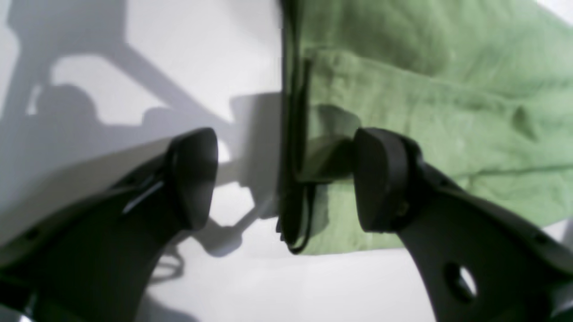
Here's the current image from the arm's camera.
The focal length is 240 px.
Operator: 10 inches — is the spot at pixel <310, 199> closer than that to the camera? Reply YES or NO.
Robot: YES
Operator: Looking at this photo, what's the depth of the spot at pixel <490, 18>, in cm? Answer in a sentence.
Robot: The distance between the lens and the spot at pixel <490, 18> is 15.2 centimeters.
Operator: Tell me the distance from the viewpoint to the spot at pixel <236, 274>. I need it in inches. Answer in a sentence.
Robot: From the viewpoint of this photo, the spot at pixel <236, 274> is 5.8 inches away.
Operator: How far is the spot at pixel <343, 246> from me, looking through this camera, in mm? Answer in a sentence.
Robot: The z-distance from the camera to the spot at pixel <343, 246> is 160 millimeters.
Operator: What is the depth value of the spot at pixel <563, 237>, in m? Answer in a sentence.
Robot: The z-distance from the camera to the spot at pixel <563, 237> is 0.238 meters.
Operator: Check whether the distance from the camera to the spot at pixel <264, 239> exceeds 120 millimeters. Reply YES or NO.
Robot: YES
